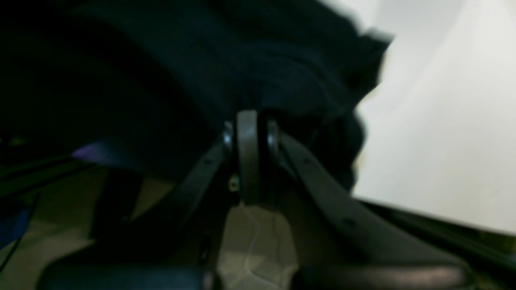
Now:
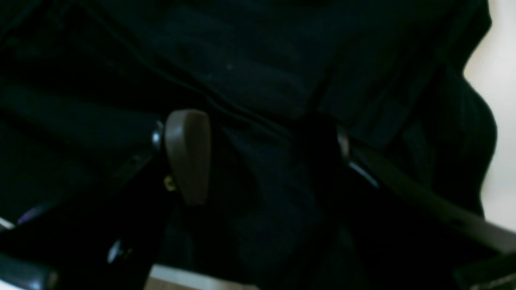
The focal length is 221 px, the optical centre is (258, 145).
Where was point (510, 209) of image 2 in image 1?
[372, 130]
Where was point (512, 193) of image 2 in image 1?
[374, 122]
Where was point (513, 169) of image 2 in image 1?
[374, 110]
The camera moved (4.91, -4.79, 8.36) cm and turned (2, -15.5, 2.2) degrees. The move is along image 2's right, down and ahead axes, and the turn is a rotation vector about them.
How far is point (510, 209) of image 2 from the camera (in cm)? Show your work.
Match in image 1: (372, 130)
Lens distortion: too large to triangulate
Depth by eye ≈ 11.3 cm
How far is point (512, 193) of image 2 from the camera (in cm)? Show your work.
Match in image 1: (374, 122)
Lens distortion: too large to triangulate
Depth by eye ≈ 11.3 cm
